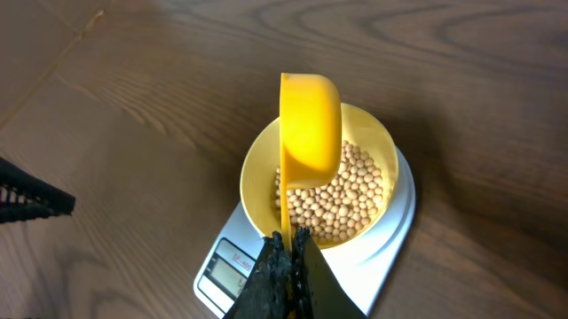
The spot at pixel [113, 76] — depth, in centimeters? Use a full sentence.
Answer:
In this image, the depth of the spot at pixel [113, 76] is roughly 56.6cm.
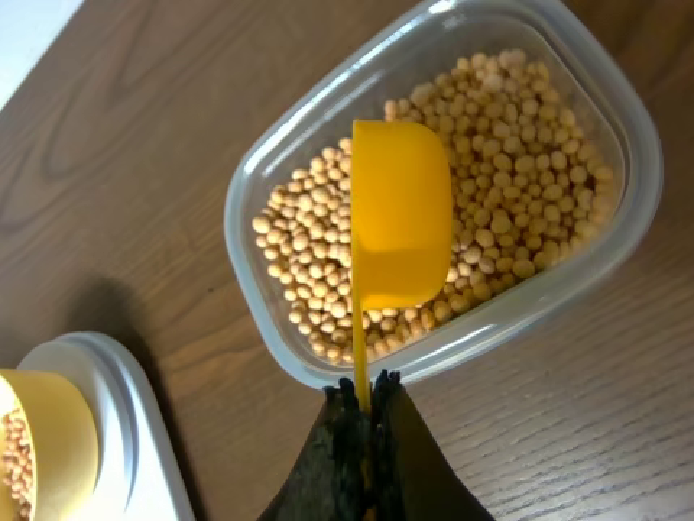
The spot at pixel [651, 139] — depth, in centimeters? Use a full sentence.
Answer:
In this image, the depth of the spot at pixel [651, 139] is roughly 13.6cm.
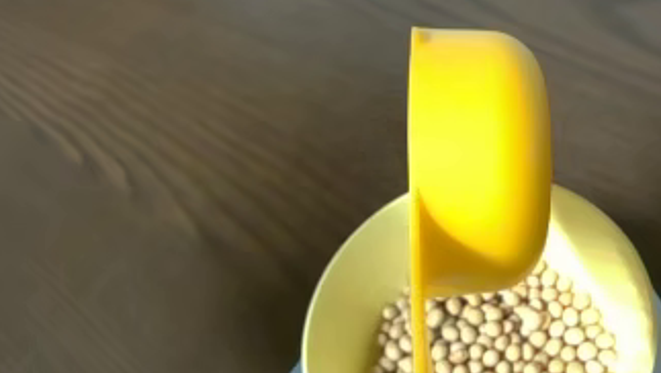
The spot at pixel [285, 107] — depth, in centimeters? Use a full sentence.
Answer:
In this image, the depth of the spot at pixel [285, 107] is roughly 43.9cm.
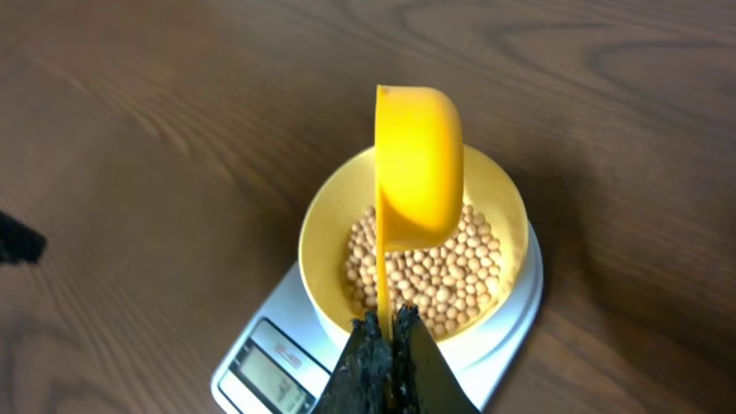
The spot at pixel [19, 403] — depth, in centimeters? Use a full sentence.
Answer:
In this image, the depth of the spot at pixel [19, 403] is roughly 33.0cm.
